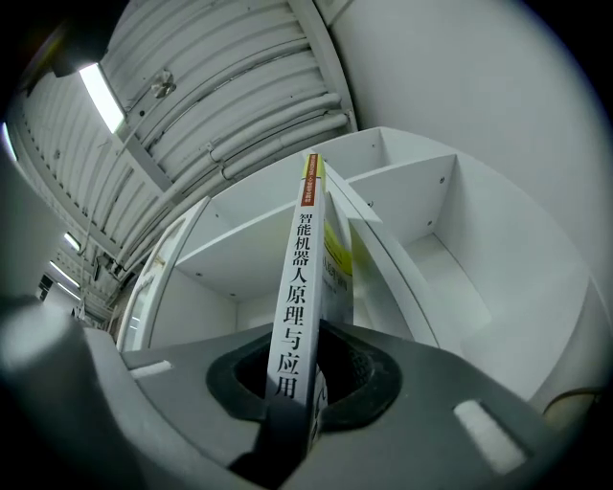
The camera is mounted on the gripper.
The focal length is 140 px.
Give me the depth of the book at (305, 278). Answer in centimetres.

7.5

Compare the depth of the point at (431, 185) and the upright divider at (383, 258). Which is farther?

point at (431, 185)

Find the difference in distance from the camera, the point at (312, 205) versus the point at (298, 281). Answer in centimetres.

2.7

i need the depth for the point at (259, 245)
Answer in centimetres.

28.5

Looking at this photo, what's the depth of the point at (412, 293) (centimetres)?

10.0

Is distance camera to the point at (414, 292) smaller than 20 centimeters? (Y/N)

Y

